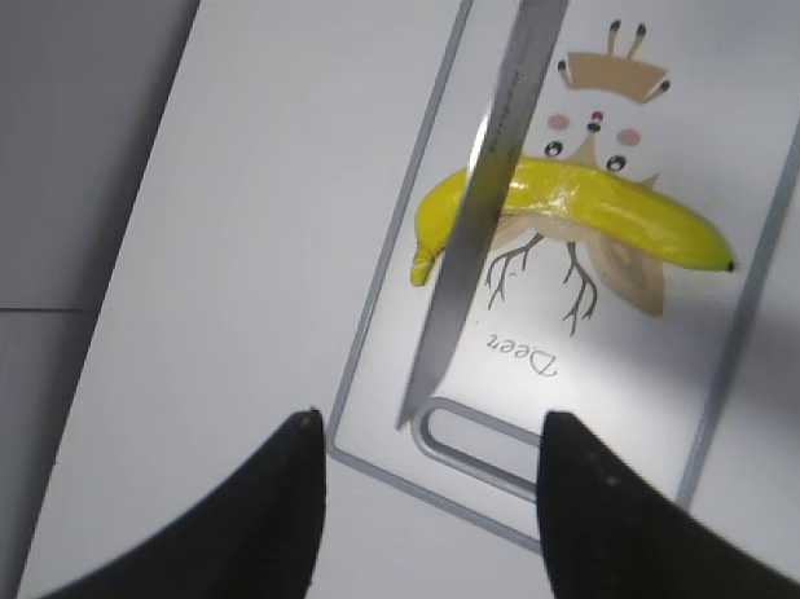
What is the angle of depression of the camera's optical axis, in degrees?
69°
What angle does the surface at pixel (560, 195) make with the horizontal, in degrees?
15°
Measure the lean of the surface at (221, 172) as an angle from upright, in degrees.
90°
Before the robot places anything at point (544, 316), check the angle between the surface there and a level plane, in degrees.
0°
